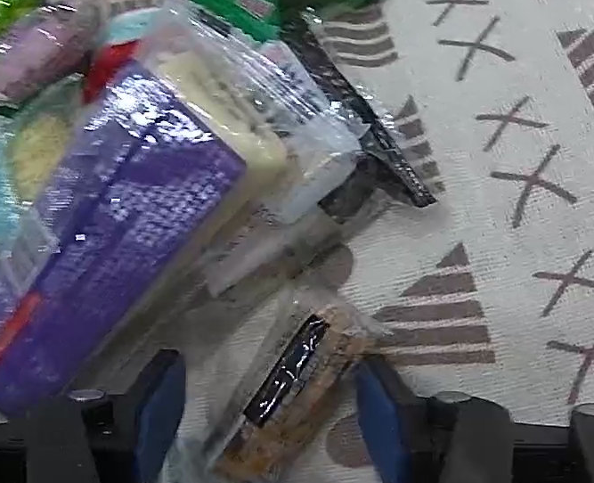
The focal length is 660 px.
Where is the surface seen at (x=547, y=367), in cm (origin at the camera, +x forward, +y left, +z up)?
(14.7, -5.9, -3.0)

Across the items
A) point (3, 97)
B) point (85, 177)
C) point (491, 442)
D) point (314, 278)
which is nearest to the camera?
point (491, 442)

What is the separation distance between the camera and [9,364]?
6.41 inches

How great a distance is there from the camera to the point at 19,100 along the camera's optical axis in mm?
216

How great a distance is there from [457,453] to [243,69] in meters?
0.107

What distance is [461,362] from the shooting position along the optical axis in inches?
6.09

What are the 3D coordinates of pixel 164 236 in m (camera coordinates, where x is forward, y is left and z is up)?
(0.147, 0.030, 0.001)

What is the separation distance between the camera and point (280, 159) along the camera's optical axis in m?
0.147

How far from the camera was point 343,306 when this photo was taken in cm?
16.0

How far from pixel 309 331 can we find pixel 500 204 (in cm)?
5.8

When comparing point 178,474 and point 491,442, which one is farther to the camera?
point 178,474

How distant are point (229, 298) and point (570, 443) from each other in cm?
10.7

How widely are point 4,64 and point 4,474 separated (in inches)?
7.02

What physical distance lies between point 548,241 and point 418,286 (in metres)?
0.034

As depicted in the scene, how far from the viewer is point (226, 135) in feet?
0.467

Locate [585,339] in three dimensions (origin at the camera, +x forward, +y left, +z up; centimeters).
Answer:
(14.5, -6.8, -2.4)

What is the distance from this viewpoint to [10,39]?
22.1 centimetres

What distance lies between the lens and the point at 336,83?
0.536 feet

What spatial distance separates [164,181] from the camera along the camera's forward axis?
145 mm

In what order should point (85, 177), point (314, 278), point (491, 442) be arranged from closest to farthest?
point (491, 442) < point (85, 177) < point (314, 278)

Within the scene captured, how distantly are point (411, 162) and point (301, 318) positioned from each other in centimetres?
5.3

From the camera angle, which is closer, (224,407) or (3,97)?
(224,407)
